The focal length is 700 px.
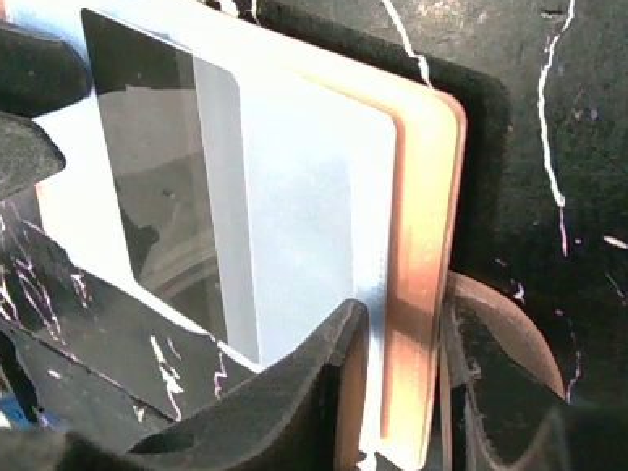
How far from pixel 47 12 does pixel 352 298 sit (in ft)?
0.366

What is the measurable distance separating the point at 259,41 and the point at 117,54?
50 mm

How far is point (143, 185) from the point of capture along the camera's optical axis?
0.204m

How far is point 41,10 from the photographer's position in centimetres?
19.8

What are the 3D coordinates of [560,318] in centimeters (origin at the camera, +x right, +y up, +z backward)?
(4.8, -1.6, -13.1)

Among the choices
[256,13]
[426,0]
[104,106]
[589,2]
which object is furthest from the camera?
[104,106]

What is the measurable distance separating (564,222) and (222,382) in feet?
0.507

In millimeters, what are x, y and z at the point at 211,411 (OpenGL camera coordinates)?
(-13, -22, -92)

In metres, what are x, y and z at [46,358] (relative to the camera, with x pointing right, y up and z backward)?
(-0.130, -0.061, -0.375)

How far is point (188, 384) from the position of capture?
0.267m

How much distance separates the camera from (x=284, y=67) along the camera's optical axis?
5.78 inches

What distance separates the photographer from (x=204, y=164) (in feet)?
0.590

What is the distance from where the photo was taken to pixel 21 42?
0.614ft

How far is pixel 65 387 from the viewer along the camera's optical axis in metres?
0.380

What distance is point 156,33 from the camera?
16.9cm

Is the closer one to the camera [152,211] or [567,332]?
[567,332]

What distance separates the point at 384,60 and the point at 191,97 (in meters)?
0.057

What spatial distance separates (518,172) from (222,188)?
8.2 cm

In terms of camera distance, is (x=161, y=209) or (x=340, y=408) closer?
(x=340, y=408)

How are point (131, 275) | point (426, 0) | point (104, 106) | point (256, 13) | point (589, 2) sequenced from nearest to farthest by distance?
point (589, 2) → point (426, 0) → point (256, 13) → point (104, 106) → point (131, 275)

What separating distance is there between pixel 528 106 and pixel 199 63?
80 millimetres

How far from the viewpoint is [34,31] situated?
192mm
